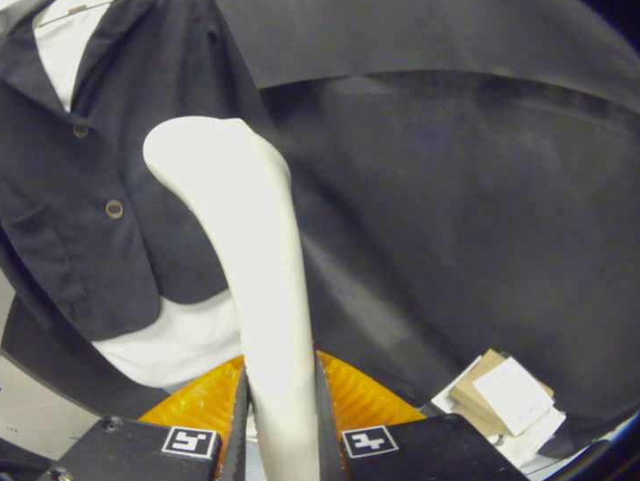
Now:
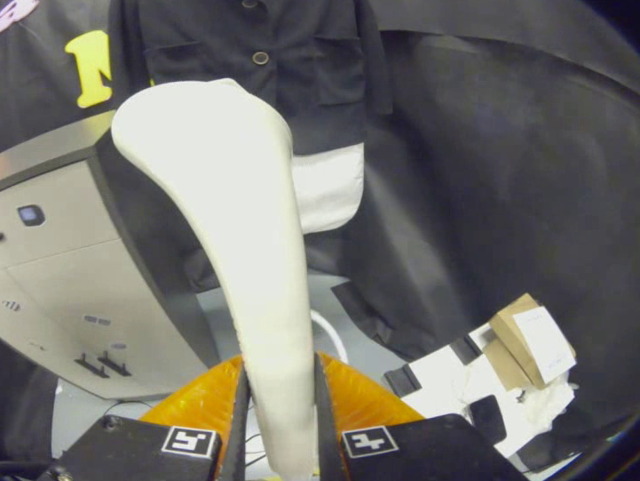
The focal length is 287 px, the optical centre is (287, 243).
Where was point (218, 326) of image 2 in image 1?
hidden
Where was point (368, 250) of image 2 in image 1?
[326, 312]
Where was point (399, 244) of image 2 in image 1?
[354, 305]
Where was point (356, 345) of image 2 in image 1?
hidden
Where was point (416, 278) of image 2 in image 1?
[377, 335]
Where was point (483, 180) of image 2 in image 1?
[422, 243]
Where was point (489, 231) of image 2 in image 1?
[440, 292]
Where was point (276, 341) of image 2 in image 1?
moved
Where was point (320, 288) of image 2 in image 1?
hidden
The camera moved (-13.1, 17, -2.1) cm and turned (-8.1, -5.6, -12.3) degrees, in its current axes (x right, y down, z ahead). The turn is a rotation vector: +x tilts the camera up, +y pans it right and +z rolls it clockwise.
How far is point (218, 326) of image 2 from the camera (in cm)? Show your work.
Same point in image 1: hidden, so can't triangulate
Depth by eye ≈ 111.5 cm
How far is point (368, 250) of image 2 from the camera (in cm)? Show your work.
Same point in image 1: (326, 312)
Lens distortion: too large to triangulate
Depth by eye ≈ 119.3 cm
